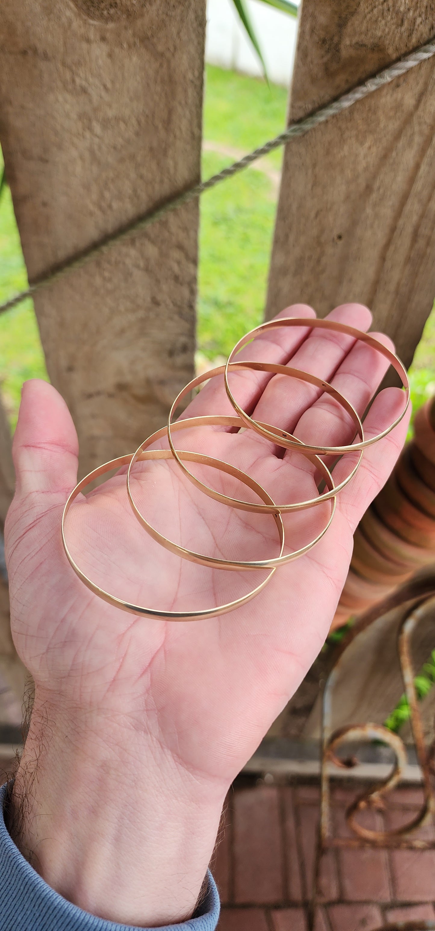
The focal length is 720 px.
How far from the camera would you say point 388,75 is?
[a] 21.0 centimetres [b] 9.8 centimetres [c] 4.6 centimetres
a
How far does the d-shaped gold bangle at pixel 155,610 lie from the point of view of this shot?
[a] 186.8 centimetres [b] 21.4 centimetres [c] 90.6 centimetres [d] 44.0 centimetres
b
Any idea how far point 150,99 is from the d-shaped gold bangle at pixel 155,610?
[a] 15.4 centimetres [b] 8.5 centimetres
a
How far is point 305,346 from me, looking through this camera?
[a] 18.8 centimetres [b] 9.2 centimetres [c] 26.8 centimetres [d] 13.1 centimetres
c
How far is point 150,99 from where the picture was taken?
[a] 13.1 centimetres [b] 21.8 centimetres
b
